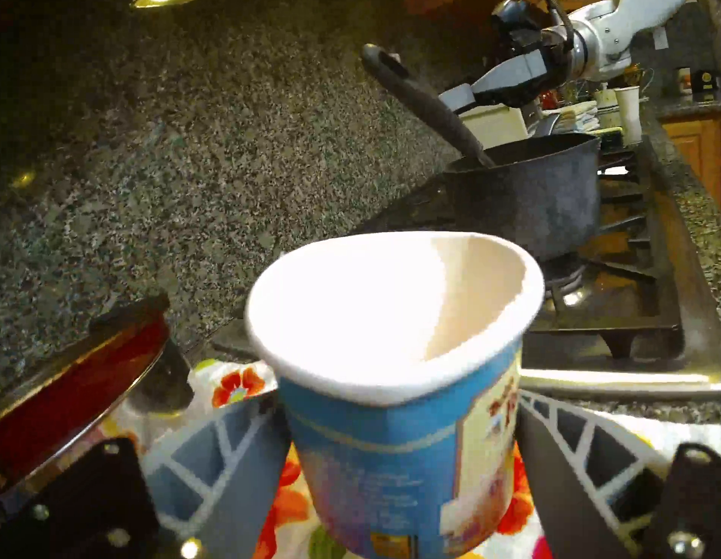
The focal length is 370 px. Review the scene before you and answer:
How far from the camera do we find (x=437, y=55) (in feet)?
3.67

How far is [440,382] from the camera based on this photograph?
0.06 metres

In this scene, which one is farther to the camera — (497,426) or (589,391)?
(589,391)

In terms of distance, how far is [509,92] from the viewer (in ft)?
1.13

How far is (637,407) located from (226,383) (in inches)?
13.45

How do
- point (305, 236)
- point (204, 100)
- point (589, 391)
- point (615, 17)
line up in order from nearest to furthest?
point (589, 391) → point (615, 17) → point (204, 100) → point (305, 236)

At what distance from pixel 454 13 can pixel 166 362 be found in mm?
1256

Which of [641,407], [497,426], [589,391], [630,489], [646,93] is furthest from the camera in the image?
[646,93]

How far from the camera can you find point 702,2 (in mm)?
1261

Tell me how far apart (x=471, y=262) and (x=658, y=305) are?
186 mm

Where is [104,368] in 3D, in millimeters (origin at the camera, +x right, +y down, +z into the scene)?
(-125, 42, 173)

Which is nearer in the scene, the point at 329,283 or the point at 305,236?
the point at 329,283

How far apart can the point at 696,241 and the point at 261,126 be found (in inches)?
24.49

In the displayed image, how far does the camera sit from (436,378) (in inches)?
2.53

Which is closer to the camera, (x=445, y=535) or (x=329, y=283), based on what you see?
(x=445, y=535)

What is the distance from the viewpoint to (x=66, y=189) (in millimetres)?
393

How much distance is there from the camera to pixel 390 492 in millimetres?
81

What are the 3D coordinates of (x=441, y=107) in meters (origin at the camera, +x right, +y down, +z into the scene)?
(0.054, -0.118, 0.245)

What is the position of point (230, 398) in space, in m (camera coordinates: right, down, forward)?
(-0.119, 0.108, 0.335)

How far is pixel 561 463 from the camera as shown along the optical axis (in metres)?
0.07

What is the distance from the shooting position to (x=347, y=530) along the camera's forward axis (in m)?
0.10

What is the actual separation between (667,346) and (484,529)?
0.20 meters

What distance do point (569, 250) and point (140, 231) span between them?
490mm
